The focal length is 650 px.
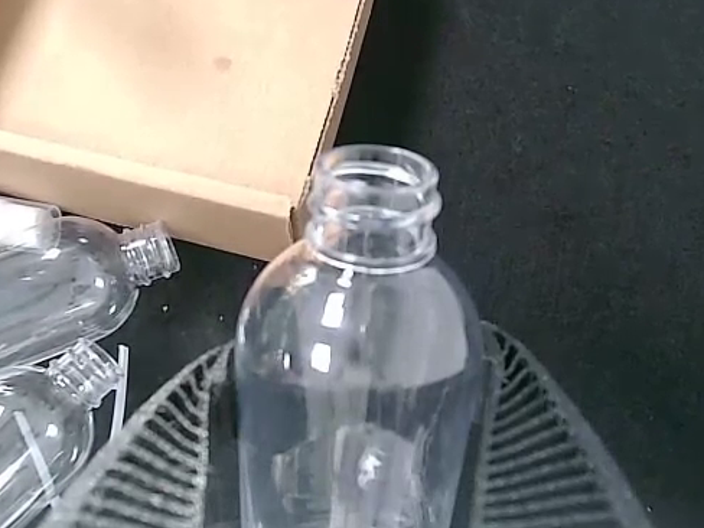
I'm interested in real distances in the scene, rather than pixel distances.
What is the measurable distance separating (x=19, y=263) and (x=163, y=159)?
0.212ft

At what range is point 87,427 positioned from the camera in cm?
21.0

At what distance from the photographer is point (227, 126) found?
0.26 m

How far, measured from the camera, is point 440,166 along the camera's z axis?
25.3cm

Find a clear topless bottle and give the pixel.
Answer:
(352, 410)

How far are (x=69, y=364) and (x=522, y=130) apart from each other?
0.608 ft

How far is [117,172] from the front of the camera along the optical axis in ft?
0.63

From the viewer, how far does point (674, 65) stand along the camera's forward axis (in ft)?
0.88

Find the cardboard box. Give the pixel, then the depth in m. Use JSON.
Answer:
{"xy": [192, 201], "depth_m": 0.194}

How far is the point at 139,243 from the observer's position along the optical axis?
0.732 feet

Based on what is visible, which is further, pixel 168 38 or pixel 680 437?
pixel 168 38

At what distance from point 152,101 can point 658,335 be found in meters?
0.21

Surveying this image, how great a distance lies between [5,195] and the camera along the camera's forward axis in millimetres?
240

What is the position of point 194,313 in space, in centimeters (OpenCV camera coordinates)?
(-5.6, 1.8, 23.4)

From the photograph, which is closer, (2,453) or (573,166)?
(2,453)

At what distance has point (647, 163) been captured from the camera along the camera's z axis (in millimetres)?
254

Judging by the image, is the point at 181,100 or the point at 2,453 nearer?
the point at 2,453

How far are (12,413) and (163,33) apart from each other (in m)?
0.16

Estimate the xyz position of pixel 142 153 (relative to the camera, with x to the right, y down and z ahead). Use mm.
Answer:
(-81, -42, 254)
